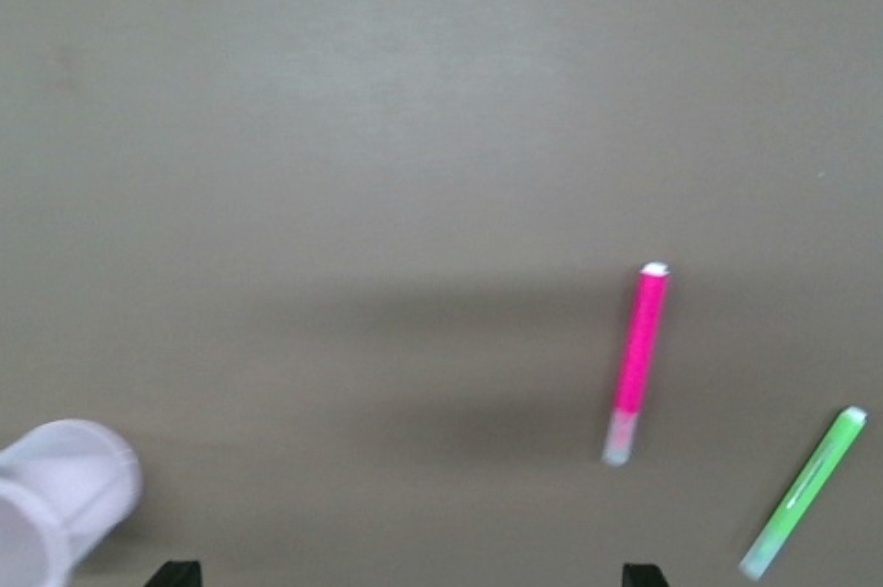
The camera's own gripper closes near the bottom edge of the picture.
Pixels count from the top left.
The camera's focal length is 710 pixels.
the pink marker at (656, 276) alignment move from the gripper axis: right 13 centimeters / up 6 centimeters
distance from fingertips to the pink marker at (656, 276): 31 centimeters
